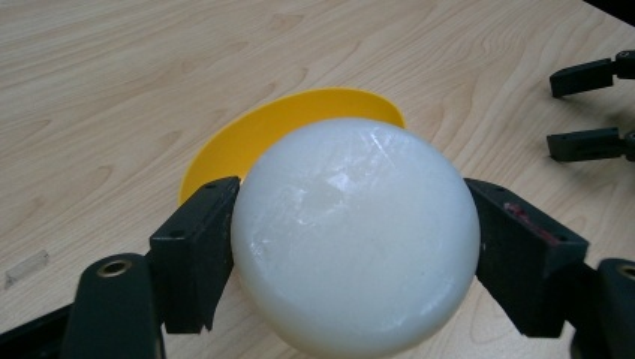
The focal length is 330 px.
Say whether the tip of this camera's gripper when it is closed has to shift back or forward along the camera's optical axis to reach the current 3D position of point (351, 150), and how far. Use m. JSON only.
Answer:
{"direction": "back", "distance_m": 0.030}

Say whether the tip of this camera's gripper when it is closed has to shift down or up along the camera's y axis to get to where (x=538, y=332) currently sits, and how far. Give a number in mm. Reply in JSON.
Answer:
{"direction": "down", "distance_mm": 26}

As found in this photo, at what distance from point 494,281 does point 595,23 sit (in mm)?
424

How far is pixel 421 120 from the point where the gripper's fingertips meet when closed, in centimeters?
17.1

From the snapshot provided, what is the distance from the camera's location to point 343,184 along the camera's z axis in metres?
0.079

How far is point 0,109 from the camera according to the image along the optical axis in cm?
23.0

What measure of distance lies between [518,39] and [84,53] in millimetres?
403

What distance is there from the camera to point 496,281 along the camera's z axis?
0.082m

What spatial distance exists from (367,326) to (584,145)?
23.8cm

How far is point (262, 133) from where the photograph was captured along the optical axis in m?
0.183

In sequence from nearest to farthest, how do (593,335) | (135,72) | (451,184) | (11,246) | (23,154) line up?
(593,335) < (451,184) < (11,246) < (23,154) < (135,72)

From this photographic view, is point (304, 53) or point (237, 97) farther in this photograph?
point (304, 53)

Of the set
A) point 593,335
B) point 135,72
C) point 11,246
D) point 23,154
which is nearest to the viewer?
point 593,335

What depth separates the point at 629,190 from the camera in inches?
9.40

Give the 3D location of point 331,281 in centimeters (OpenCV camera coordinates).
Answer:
(0.3, 2.2, 7.1)

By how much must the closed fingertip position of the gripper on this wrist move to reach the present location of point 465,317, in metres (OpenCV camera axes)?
(0.074, 0.071, 0.069)

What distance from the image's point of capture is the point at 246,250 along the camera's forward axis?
76 millimetres

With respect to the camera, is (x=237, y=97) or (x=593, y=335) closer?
(x=593, y=335)

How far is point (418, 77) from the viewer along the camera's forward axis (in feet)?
0.932

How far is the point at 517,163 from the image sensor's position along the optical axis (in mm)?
243

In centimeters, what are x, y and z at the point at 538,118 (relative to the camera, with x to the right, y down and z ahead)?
(18.5, -5.1, 27.0)

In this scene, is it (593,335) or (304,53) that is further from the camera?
(304,53)

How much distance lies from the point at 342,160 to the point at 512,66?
0.986 ft

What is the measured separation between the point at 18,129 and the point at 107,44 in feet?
0.328

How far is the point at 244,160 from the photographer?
0.600 feet

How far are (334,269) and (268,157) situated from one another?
0.034 m

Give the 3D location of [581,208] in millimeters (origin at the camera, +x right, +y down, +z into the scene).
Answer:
(186, 20, 227)
